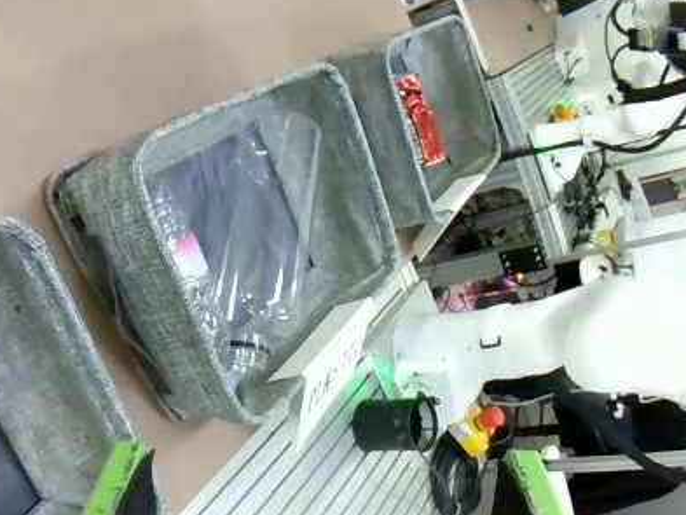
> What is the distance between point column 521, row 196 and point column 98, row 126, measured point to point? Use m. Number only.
1.87
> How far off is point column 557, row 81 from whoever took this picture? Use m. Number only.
2.21
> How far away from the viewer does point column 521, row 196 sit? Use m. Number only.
2.16
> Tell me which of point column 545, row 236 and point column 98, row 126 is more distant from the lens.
point column 545, row 236
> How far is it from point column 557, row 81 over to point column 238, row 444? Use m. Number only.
2.07
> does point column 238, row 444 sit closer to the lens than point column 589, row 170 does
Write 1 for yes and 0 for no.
1
